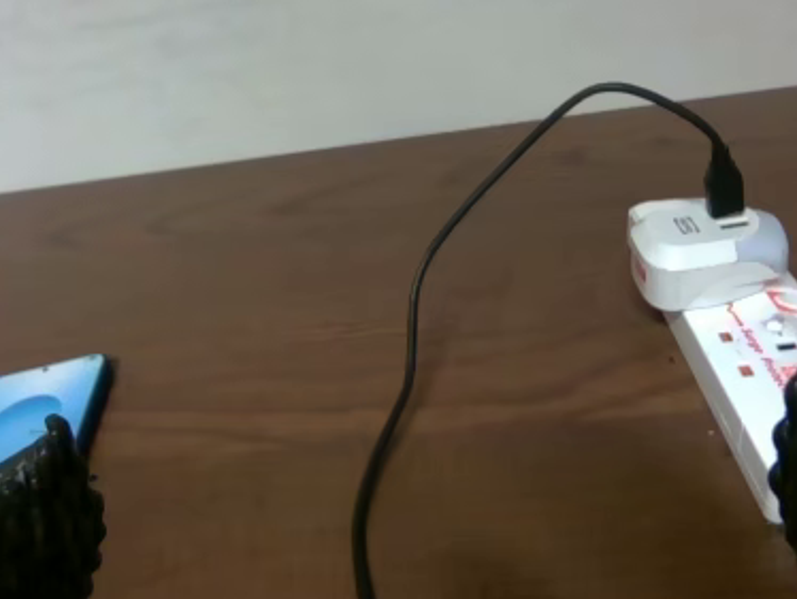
Operator: how far the phone from gripper fingers
Measure in meters.
Robot: 0.349 metres.
